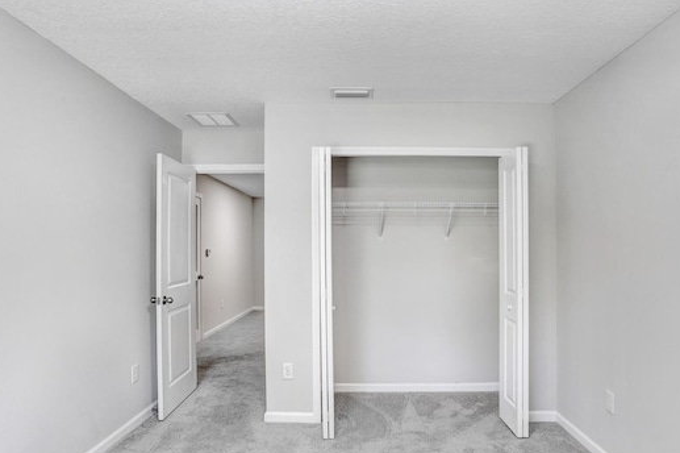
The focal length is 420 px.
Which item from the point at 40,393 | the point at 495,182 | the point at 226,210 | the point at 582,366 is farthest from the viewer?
the point at 226,210

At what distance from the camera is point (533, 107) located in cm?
310

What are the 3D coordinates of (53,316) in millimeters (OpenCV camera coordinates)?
(-1529, 486, 2303)

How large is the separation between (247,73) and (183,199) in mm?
1432

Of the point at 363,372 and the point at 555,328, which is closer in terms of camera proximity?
the point at 555,328

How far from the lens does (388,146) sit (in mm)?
3116

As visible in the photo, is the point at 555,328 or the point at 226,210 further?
the point at 226,210

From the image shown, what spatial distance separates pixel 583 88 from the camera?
268 centimetres

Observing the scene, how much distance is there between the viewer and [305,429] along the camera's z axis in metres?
2.91

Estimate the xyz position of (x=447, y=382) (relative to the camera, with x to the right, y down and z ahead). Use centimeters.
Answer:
(94, 135, 353)

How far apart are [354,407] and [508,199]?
1962 millimetres

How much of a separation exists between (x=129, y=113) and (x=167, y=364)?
1.86m

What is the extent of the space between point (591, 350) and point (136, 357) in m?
3.12

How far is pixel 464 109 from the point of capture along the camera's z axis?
313cm

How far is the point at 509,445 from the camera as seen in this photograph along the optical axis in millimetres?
2573

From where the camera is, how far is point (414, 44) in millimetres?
2235

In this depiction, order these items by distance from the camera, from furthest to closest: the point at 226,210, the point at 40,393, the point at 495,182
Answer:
1. the point at 226,210
2. the point at 495,182
3. the point at 40,393

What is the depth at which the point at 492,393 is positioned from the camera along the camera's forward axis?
3.45 metres

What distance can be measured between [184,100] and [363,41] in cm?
156

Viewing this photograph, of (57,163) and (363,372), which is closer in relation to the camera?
(57,163)

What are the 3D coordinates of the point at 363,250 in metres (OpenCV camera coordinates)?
(0.21, 0.21, 3.61)

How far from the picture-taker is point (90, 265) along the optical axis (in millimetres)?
2620

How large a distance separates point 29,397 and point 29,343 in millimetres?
266
